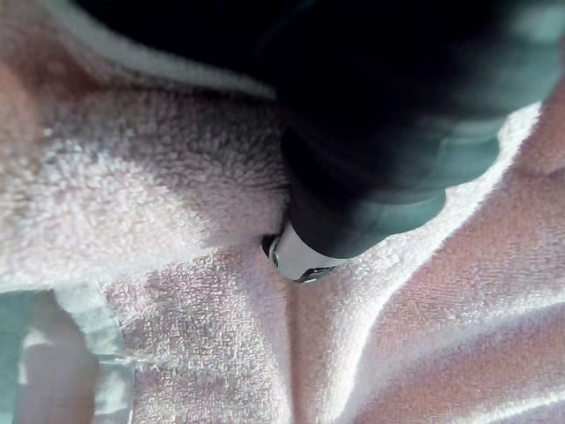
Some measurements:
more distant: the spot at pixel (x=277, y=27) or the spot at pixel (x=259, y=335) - the spot at pixel (x=259, y=335)
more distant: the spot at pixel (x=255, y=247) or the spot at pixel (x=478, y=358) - the spot at pixel (x=478, y=358)
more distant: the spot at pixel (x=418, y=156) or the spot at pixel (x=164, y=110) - the spot at pixel (x=164, y=110)
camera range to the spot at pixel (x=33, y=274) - 10.0 cm
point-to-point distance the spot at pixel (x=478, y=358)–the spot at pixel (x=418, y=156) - 13.6 cm
